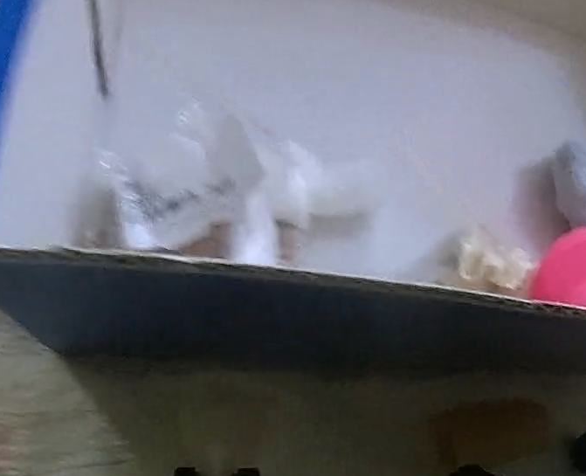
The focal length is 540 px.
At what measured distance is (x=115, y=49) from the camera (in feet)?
0.730

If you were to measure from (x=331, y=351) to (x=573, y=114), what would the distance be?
0.227 metres

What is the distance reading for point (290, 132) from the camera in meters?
0.224

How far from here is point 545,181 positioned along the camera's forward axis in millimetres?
249

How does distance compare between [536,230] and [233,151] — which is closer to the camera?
[233,151]

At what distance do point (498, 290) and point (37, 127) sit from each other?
16.0 centimetres

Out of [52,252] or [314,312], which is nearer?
[52,252]

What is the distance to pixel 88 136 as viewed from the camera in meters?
0.185

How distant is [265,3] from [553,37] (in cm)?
18.3

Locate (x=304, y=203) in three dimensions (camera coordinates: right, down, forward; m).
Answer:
(0.004, -0.013, 0.195)

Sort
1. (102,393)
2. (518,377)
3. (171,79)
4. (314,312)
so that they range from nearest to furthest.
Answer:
1. (314,312)
2. (102,393)
3. (518,377)
4. (171,79)

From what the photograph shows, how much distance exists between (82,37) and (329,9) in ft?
0.467

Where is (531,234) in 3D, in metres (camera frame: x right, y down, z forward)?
(0.111, -0.006, 0.234)

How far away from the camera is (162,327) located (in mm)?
116

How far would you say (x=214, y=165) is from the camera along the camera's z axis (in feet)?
0.582

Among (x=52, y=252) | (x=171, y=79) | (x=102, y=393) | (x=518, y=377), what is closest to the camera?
(x=52, y=252)

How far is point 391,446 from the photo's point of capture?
0.177 m

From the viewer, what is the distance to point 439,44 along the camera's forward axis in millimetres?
267

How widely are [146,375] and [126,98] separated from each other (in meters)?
0.118

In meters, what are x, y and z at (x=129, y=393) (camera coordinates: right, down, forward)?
(-0.053, 0.050, 0.165)

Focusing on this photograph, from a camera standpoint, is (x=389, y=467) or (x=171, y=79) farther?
(x=171, y=79)

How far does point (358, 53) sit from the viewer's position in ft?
0.822
